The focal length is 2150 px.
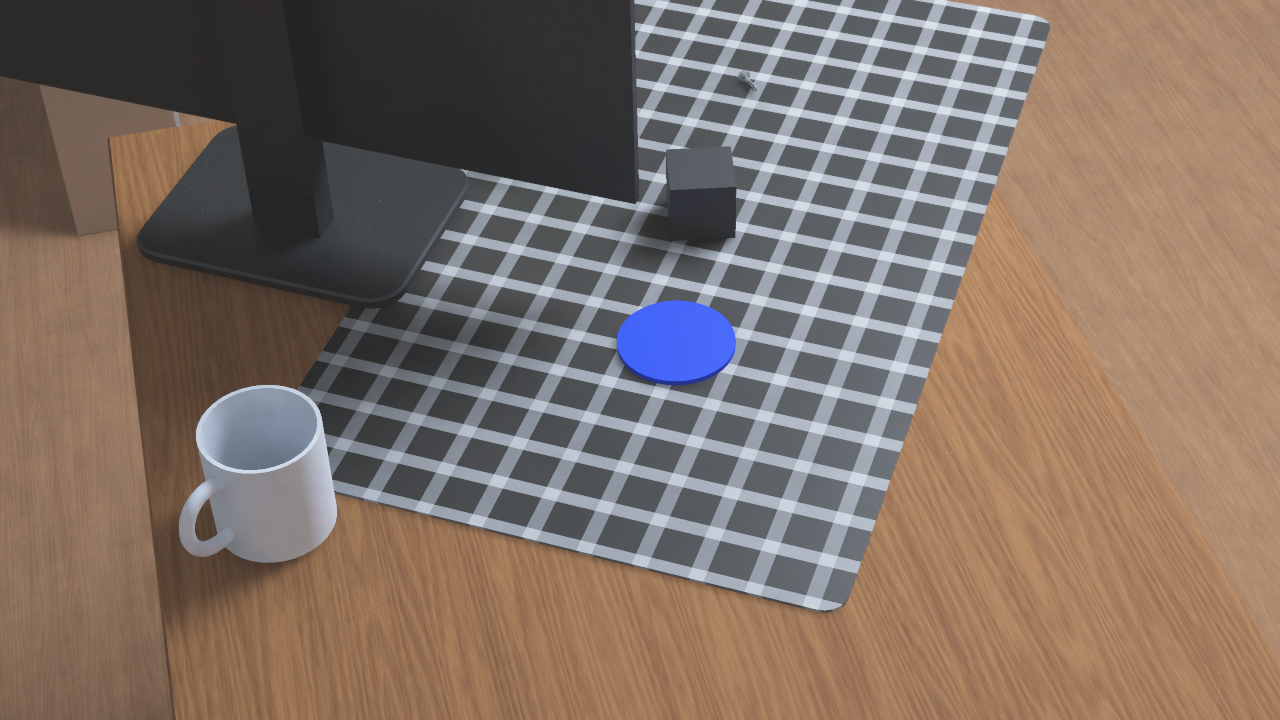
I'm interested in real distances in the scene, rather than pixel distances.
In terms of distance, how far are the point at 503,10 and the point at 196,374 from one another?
0.344 meters

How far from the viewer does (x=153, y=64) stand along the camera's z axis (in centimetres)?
160.2

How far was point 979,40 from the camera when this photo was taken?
1.818 m

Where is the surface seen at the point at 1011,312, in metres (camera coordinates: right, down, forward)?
(0.271, -0.035, 1.571)

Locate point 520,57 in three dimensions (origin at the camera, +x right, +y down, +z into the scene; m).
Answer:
(-0.082, -0.208, 1.481)

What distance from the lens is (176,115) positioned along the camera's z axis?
9.045 ft

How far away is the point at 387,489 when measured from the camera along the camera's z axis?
4.758 feet

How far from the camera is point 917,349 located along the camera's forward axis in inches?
60.66

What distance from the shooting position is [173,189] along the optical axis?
1.676m

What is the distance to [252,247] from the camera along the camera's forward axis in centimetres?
162.3

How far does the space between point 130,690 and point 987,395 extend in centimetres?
107.2

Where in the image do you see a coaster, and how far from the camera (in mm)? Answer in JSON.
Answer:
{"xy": [676, 342], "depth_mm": 1545}

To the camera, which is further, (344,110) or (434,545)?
(344,110)

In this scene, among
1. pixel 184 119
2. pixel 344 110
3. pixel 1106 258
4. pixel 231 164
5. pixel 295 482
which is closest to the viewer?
pixel 295 482

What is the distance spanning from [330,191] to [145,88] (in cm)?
15.9

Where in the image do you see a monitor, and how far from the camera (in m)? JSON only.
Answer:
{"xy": [355, 91], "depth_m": 1.553}

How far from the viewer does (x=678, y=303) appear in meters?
1.576

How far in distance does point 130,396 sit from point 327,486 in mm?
1177

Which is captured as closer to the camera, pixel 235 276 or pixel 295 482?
pixel 295 482
